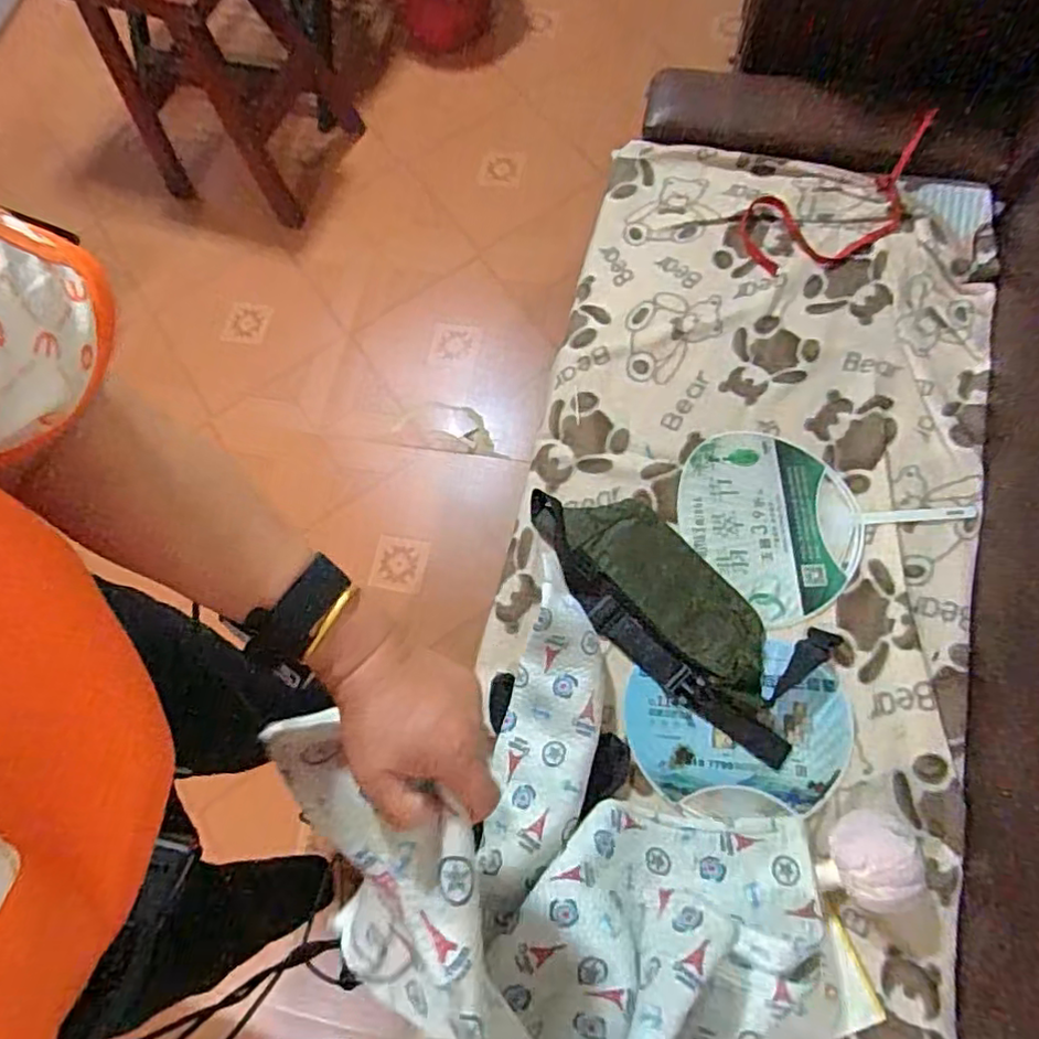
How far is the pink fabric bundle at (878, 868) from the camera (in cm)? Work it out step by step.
Endpoints: (815, 866), (925, 865)
True size: about 10.3 cm
Apparent size = sqrt((925 - 815)^2 + (866 - 865)^2) = 110 px
Focal length: about 660 px
Depth = focal length * true size / apparent size = 660 * 10.3 / 110 = 61.8 cm
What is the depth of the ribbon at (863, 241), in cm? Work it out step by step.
Endpoints: (738, 223), (933, 121)
True size: about 28.7 cm
Apparent size = sqrt((933 - 738)^2 + (223 - 121)^2) = 220 px
Depth = focal length * true size / apparent size = 660 * 28.7 / 220 = 86.1 cm
